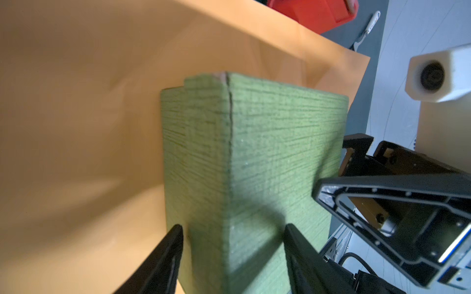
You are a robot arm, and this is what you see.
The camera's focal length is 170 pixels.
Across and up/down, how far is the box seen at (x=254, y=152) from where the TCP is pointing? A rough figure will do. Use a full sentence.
In the wrist camera view, aligning the jaws with the box seen at (x=254, y=152) takes a move of 9 mm right and 54 mm up.
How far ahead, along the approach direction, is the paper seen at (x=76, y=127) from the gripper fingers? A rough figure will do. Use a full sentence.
The forward distance from the fingertips along the gripper's pointing direction to the paper seen at (x=76, y=127) is 20 mm.
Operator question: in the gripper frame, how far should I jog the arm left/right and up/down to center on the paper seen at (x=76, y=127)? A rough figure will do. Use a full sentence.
To center the paper seen at (x=76, y=127) on the tool axis, the gripper moves 82 mm left and 55 mm up.
